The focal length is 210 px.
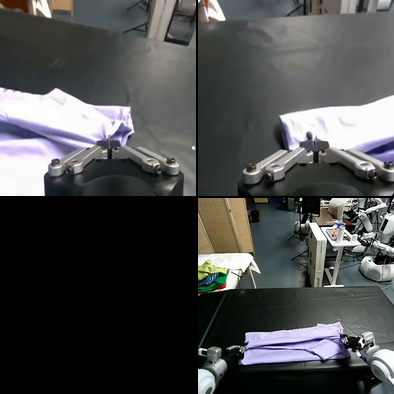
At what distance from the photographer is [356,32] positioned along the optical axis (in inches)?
20.33

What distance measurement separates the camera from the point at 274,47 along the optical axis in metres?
0.460

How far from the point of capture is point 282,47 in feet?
1.518

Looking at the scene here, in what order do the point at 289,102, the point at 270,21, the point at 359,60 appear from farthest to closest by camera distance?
1. the point at 270,21
2. the point at 359,60
3. the point at 289,102

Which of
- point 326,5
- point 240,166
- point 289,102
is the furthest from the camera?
point 326,5

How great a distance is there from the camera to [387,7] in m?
2.797

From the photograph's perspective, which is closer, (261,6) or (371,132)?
(371,132)

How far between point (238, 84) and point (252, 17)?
250.7 cm

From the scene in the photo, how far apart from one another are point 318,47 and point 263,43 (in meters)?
0.125

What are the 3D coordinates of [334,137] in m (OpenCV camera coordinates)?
(0.050, 0.051, 0.268)

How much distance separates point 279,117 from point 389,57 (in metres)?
0.283

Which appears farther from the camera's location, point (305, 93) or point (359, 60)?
point (359, 60)

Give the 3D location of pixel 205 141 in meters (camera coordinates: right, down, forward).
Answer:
(-0.119, 0.058, 0.281)

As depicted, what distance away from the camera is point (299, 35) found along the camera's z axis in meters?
0.501

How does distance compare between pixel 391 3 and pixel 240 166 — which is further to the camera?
pixel 391 3

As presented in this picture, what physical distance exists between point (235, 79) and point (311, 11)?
5.627 feet

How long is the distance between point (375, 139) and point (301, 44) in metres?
0.285

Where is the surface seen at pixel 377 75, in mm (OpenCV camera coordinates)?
(155, -43, 387)

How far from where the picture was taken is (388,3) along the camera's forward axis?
2.751 m

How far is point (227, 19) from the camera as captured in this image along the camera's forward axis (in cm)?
258.9

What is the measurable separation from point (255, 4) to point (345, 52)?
2.923m

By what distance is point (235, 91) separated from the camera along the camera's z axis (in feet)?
1.157

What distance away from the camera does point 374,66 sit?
0.409 m
